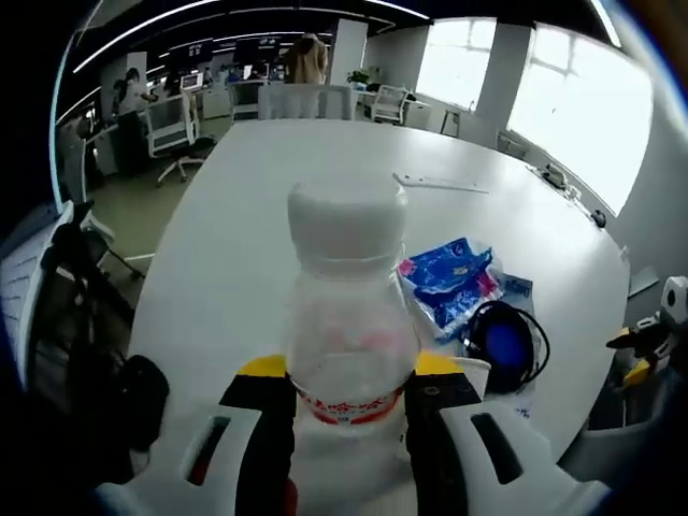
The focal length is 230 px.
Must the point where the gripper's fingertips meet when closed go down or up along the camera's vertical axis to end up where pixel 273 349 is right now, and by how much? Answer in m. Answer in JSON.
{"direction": "down", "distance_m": 0.033}

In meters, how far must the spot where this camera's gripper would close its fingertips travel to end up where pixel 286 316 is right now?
0.11

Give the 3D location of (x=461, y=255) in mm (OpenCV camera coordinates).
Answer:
(145, -2, 274)

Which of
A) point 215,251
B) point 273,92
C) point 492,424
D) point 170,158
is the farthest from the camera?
point 170,158

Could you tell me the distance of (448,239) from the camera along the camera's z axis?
339 millimetres

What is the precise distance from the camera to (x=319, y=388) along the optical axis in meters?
0.07

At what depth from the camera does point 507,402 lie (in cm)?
15.5

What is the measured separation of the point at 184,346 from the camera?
0.535 feet

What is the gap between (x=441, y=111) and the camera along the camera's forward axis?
2.97m

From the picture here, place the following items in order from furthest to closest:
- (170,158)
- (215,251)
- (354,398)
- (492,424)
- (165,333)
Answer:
(170,158) → (215,251) → (165,333) → (354,398) → (492,424)

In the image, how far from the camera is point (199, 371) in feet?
0.50

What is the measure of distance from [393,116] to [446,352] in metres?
3.42

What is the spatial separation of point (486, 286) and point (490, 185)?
1.586 ft

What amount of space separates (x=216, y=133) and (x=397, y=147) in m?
3.30

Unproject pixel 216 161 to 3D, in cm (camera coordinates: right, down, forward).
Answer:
(-32.1, -22.7, 44.0)

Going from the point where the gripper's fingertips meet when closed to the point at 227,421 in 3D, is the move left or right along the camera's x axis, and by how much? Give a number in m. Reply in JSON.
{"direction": "left", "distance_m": 0.038}

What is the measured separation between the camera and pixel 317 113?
0.87m

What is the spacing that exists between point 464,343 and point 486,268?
0.11m

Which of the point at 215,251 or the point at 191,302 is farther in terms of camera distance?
the point at 215,251

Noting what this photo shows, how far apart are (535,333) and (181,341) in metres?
0.42

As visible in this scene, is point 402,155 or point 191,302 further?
point 402,155

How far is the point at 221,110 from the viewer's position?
131.42 inches

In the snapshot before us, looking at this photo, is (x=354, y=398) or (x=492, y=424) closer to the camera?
(x=492, y=424)

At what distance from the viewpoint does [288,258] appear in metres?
0.26

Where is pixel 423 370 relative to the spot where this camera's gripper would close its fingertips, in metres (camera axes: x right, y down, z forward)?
(0.033, -0.003, -0.040)

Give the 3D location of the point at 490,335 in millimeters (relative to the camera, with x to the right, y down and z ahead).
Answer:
(153, 87, 205)

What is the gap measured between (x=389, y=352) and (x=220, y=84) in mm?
5170
